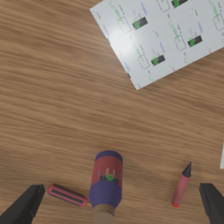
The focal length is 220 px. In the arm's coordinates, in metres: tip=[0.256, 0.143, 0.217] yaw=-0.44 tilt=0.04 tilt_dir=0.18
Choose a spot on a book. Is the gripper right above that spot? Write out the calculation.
Book: at (170, 32)
Going straight down, the gripper lands at: (125, 78)
Gap right in the picture ~ 0.058 m
Gap up in the picture ~ 0.064 m
Picture right, in the arm's axes = (cos(yaw), sin(yaw)) = (cos(-0.44), sin(-0.44)) = (0.905, -0.426)
Picture up, in the arm's axes = (-sin(yaw), cos(yaw)) = (0.426, 0.905)
Move = gap right * picture right + gap up * picture up = 0.058 * (0.905, -0.426) + 0.064 * (0.426, 0.905) = (0.080, 0.033) m
New position = tip + move = (0.256, 0.143) + (0.080, 0.033) = (0.336, 0.176) m
Distance to move = sqrt(0.080**2 + 0.033**2) = 0.087 m
Lined up (within 0.02 m)? 0.087 >= 0.02, so no
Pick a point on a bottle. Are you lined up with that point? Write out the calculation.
Bottle: at (106, 186)
Going straight down, the gripper lands at: (125, 78)
Gap right in the picture ~ -0.029 m
Gap up in the picture ~ -0.133 m
Picture right, in the arm's axes = (cos(yaw), sin(yaw)) = (cos(-0.44), sin(-0.44)) = (0.905, -0.426)
Picture up, in the arm's axes = (-sin(yaw), cos(yaw)) = (0.426, 0.905)
Move = gap right * picture right + gap up * picture up = -0.029 * (0.905, -0.426) + (-0.133) * (0.426, 0.905) = (-0.083, -0.108) m
New position = tip + move = (0.256, 0.143) + (-0.083, -0.108) = (0.173, 0.035) m
Distance to move = sqrt((-0.083)**2 + (-0.108)**2) = 0.136 m
Lined up (within 0.02 m)? 0.136 >= 0.02, so no
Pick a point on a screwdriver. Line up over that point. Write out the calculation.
Screwdriver: at (68, 195)
Going straight down, the gripper lands at: (125, 78)
Gap right in the picture ~ -0.112 m
Gap up in the picture ~ -0.225 m
Picture right, in the arm's axes = (cos(yaw), sin(yaw)) = (cos(-0.44), sin(-0.44)) = (0.905, -0.426)
Picture up, in the arm's axes = (-sin(yaw), cos(yaw)) = (0.426, 0.905)
Move = gap right * picture right + gap up * picture up = -0.112 * (0.905, -0.426) + (-0.225) * (0.426, 0.905) = (-0.197, -0.156) m
New position = tip + move = (0.256, 0.143) + (-0.197, -0.156) = (0.059, -0.013) m
Distance to move = sqrt((-0.197)**2 + (-0.156)**2) = 0.251 m
Lined up to begin with (within 0.02 m)? 0.251 >= 0.02, so no
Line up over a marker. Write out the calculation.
Marker: at (181, 186)
Going straight down, the gripper lands at: (125, 78)
Gap right in the picture ~ 0.100 m
Gap up in the picture ~ -0.210 m
Picture right, in the arm's axes = (cos(yaw), sin(yaw)) = (cos(-0.44), sin(-0.44)) = (0.905, -0.426)
Picture up, in the arm's axes = (-sin(yaw), cos(yaw)) = (0.426, 0.905)
Move = gap right * picture right + gap up * picture up = 0.100 * (0.905, -0.426) + (-0.210) * (0.426, 0.905) = (0.001, -0.233) m
New position = tip + move = (0.256, 0.143) + (0.001, -0.233) = (0.257, -0.090) m
Distance to move = sqrt(0.001**2 + (-0.233)**2) = 0.233 m
Lined up to begin with (within 0.02 m)? 0.233 >= 0.02, so no
